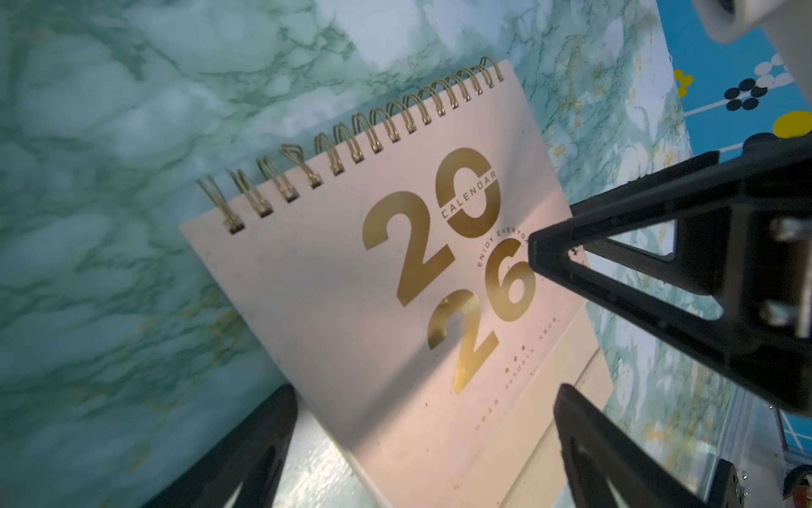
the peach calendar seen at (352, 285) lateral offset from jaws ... Left 0.9 in
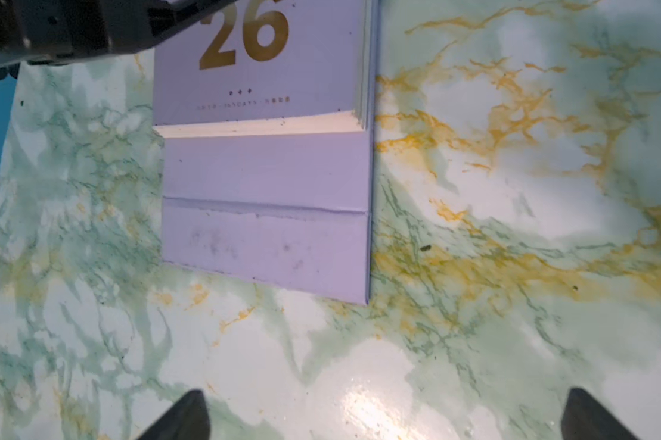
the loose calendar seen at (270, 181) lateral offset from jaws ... Left 2.2 in
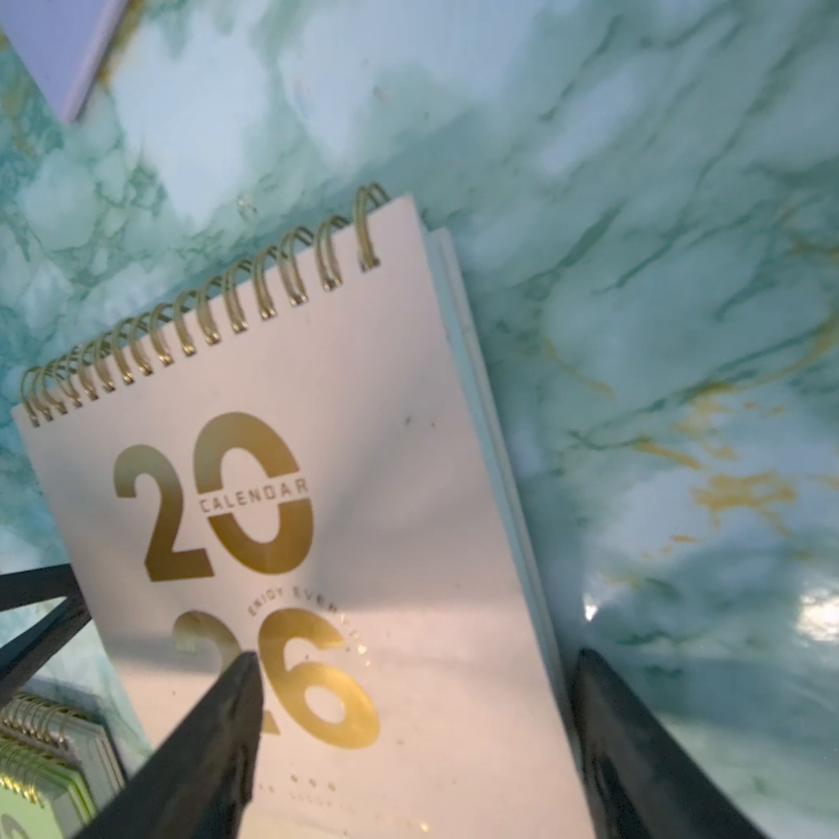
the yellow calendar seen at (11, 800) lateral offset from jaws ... Left 6.5 in
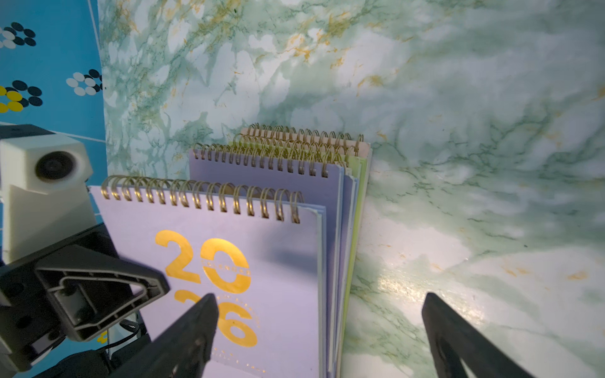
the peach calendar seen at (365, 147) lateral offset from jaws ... Right 1.6 in
